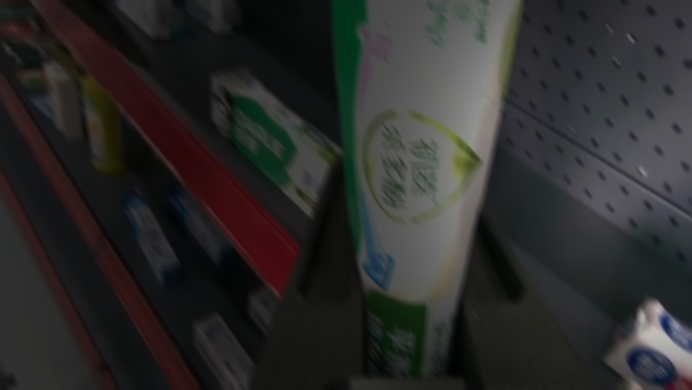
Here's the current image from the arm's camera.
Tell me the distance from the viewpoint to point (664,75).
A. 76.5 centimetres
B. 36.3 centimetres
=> B.
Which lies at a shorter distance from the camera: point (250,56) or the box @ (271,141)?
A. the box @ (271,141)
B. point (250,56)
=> A.
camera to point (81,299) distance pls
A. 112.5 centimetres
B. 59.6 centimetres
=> A.
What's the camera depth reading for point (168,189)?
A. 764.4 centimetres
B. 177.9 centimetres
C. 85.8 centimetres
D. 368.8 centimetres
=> C.
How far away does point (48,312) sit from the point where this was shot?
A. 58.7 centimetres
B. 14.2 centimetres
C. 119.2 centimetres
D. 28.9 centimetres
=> C.
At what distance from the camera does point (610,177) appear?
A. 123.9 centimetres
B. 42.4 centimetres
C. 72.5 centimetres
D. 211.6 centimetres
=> B.
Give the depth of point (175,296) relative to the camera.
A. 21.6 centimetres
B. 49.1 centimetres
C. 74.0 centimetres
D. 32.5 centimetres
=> C.
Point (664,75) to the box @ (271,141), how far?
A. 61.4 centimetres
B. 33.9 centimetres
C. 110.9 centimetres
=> B.
